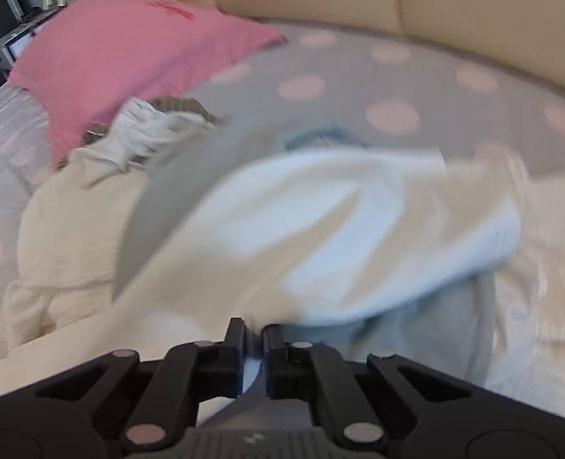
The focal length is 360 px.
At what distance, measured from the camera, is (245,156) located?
0.236 meters

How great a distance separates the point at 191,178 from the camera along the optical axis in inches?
9.51

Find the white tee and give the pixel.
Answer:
[361,232]

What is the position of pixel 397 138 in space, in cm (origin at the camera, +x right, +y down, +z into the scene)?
(14.3, -11.3, 43.5)

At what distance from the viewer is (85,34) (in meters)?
0.644

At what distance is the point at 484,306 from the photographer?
7.11 inches

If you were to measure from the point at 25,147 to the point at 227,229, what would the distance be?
0.699 metres

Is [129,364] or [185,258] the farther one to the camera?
[185,258]

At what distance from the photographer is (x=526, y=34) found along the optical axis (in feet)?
1.465

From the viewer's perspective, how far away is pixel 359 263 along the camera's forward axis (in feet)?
0.547

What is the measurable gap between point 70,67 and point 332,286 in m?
0.719

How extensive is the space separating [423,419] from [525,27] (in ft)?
2.125

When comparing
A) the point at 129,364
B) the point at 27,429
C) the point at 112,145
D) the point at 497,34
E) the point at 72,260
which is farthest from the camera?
the point at 497,34

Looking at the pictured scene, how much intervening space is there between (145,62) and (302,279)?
56.7 cm

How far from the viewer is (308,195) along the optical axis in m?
0.202

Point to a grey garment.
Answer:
(183, 183)

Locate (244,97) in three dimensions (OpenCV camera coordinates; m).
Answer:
(-0.058, -0.207, 0.552)

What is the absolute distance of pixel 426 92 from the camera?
492 millimetres

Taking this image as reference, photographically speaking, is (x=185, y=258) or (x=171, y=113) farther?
(x=171, y=113)
